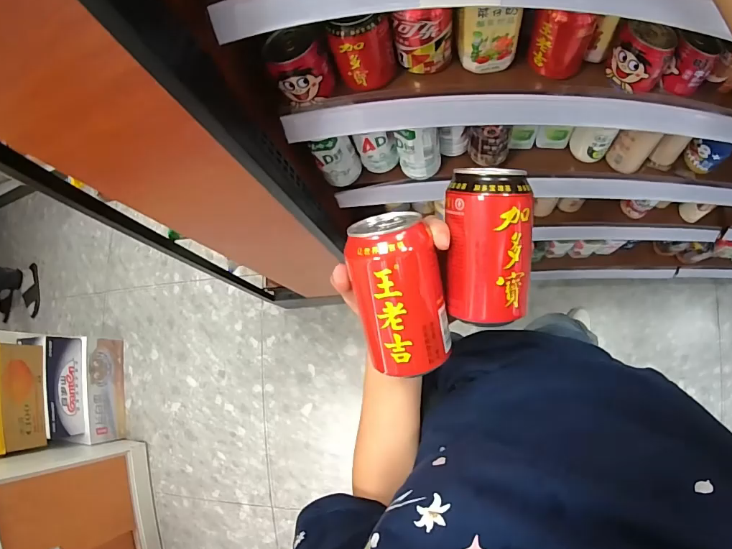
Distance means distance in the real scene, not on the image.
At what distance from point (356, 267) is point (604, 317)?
1328mm

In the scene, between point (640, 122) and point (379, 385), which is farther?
point (640, 122)

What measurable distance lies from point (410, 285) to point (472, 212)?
2.66 inches

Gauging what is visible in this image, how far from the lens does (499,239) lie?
30.3 centimetres

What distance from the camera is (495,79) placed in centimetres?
49.3

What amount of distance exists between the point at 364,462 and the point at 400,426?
56 mm

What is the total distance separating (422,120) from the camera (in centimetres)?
57.8

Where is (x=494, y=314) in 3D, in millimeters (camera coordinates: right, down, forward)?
(94, 29, 314)

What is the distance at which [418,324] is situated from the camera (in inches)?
11.80

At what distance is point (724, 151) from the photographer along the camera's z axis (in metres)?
0.557

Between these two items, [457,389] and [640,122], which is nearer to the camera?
[457,389]

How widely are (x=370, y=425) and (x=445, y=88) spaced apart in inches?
16.00

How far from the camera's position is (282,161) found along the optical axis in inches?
21.21

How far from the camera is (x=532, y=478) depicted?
21.6cm

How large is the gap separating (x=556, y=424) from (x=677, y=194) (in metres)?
0.923

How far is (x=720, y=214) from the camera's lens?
833mm

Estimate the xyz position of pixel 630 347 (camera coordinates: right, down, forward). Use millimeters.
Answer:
(919, 236, 1322)

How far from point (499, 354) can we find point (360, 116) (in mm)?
356

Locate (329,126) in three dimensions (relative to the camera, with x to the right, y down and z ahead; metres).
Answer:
(-0.055, -0.200, 0.574)

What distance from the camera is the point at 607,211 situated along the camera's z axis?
3.069ft
